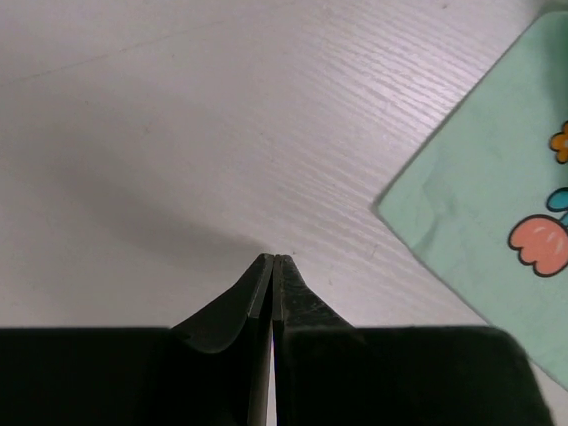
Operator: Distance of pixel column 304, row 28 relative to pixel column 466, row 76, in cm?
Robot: approx. 6.5 centimetres
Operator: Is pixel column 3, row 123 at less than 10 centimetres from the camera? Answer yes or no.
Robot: no
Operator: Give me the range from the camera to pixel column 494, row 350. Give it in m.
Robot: approx. 0.033 metres
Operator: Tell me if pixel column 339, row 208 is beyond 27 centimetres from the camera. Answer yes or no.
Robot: no
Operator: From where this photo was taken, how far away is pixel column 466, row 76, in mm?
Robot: approx. 149 millimetres
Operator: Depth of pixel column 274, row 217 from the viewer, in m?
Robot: approx. 0.158 metres
